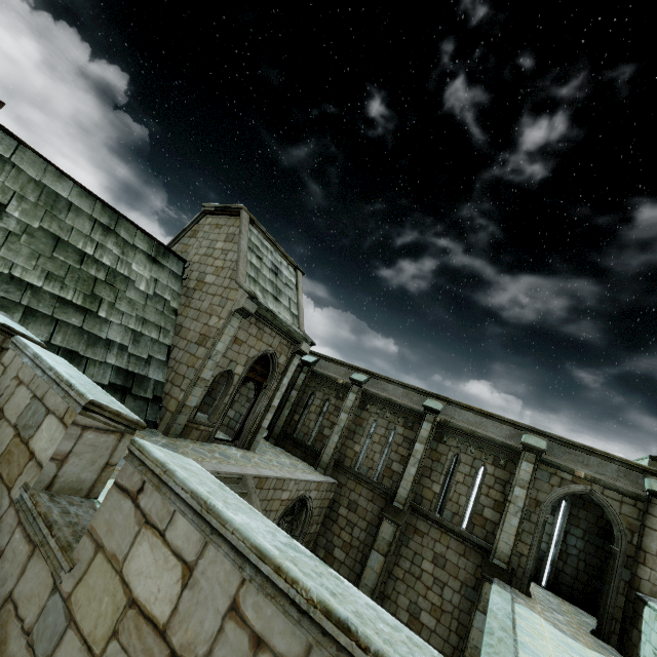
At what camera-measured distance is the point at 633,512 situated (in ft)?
33.6

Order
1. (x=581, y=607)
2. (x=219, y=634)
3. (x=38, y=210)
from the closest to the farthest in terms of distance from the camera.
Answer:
1. (x=219, y=634)
2. (x=38, y=210)
3. (x=581, y=607)

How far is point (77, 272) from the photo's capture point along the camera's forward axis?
9.00m

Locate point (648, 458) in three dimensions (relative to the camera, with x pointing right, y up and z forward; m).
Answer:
(10.91, -4.43, 11.21)

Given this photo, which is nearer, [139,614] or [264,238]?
[139,614]

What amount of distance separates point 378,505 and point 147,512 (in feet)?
44.1

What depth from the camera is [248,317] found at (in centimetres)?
1127

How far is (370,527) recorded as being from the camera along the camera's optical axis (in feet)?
44.2

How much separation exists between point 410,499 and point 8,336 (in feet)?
43.3

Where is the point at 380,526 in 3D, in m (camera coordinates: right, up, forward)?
(2.01, -7.65, 12.71)

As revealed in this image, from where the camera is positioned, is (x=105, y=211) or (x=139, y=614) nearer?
(x=139, y=614)

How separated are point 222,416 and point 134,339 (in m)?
3.73

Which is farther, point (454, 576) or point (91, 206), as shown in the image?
point (454, 576)

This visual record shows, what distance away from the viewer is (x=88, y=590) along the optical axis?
2115 mm

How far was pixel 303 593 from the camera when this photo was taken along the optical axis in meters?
1.55

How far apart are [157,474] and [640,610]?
13.3 metres

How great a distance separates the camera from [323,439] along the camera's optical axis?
16.0 metres

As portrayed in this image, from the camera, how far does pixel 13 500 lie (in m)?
2.86

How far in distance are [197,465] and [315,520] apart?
1303 centimetres

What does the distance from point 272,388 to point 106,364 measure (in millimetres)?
5817

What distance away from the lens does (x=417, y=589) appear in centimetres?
1195

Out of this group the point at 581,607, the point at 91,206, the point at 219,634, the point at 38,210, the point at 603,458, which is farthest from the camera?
the point at 581,607

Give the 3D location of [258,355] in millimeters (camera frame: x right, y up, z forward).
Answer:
(-2557, -989, 11945)
